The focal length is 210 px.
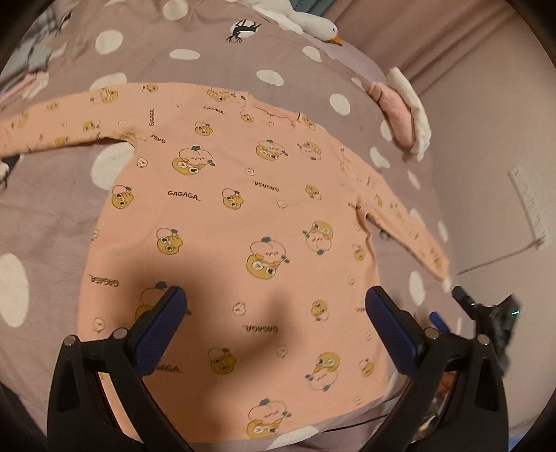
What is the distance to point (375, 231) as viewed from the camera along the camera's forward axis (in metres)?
0.33

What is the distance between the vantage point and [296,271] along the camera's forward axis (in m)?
0.23

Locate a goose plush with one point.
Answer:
(312, 24)

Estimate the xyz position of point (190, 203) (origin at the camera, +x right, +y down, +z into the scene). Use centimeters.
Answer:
(-8.7, -2.3, 19.7)

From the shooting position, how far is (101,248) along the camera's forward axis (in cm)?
13.6

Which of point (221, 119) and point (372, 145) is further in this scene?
point (372, 145)

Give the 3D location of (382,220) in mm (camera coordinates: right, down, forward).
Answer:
(186, -13, 352)

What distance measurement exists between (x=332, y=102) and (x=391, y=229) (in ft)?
1.14

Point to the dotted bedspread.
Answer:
(52,216)

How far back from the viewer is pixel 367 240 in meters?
0.30

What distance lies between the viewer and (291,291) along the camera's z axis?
212 mm

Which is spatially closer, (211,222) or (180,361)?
(180,361)

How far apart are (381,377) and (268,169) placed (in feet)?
1.08

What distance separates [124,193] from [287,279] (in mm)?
185

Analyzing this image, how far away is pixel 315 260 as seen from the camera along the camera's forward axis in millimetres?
244

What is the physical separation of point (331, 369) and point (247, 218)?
0.634 ft

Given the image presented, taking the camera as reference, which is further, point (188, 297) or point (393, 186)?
point (393, 186)

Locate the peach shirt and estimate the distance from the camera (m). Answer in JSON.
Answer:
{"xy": [236, 222], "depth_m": 0.214}

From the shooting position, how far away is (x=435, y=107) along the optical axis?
0.95m

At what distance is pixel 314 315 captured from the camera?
0.703 ft
